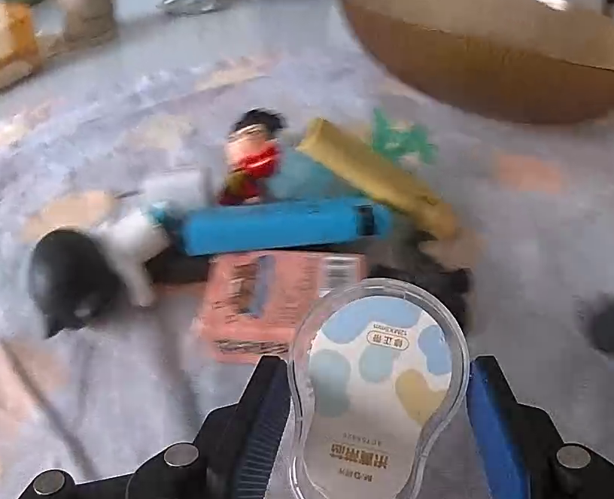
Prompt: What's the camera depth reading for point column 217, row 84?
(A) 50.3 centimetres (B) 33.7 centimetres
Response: (B) 33.7 centimetres

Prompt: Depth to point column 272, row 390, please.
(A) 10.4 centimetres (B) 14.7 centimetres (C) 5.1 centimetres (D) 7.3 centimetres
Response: (A) 10.4 centimetres

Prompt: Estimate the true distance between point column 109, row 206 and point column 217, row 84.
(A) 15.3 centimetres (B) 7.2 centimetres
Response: (A) 15.3 centimetres

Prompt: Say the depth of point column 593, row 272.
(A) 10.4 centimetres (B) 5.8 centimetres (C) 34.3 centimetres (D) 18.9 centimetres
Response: (D) 18.9 centimetres

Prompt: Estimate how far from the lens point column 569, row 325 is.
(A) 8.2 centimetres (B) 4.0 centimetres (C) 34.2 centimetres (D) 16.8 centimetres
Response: (D) 16.8 centimetres

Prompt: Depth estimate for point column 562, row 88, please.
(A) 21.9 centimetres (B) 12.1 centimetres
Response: (A) 21.9 centimetres

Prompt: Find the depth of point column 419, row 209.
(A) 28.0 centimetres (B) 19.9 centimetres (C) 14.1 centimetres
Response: (B) 19.9 centimetres

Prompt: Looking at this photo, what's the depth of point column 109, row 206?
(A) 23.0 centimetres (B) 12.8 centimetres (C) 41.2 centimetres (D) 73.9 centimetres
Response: (A) 23.0 centimetres

